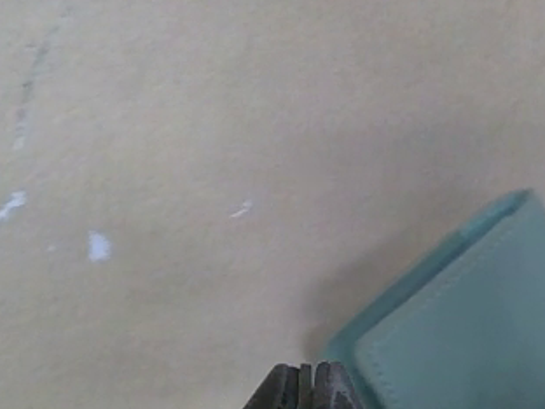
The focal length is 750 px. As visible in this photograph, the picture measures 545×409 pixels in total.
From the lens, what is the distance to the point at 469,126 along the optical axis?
0.710ft

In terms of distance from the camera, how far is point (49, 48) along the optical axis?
0.610ft

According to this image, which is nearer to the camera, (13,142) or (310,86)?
(13,142)

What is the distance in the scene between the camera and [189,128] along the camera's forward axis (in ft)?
0.64

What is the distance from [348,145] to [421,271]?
40 millimetres

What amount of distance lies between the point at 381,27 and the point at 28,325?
120mm

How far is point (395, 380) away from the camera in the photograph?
0.614ft

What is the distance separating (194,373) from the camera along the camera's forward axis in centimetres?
19.4

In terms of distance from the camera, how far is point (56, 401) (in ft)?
0.60

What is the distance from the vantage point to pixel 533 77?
0.22 meters

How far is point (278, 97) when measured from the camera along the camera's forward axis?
0.20 m

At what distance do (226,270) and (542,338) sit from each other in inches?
3.51

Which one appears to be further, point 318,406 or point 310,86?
point 310,86

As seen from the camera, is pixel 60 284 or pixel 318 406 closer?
pixel 318 406

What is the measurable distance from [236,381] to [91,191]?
6.1cm

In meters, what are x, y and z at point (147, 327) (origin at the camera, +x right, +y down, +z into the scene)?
(-0.031, 0.031, 0.190)

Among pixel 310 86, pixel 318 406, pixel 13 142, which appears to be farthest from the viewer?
pixel 310 86

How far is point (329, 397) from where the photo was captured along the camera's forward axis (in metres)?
0.12

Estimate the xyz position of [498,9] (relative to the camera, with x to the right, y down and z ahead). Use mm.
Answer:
(67, -58, 220)

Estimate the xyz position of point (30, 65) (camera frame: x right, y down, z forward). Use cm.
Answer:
(-5.6, -3.2, 18.5)

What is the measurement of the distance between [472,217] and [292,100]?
0.06 m

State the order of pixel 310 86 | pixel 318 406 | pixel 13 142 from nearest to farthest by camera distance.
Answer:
1. pixel 318 406
2. pixel 13 142
3. pixel 310 86

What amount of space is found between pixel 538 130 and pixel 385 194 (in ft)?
0.18
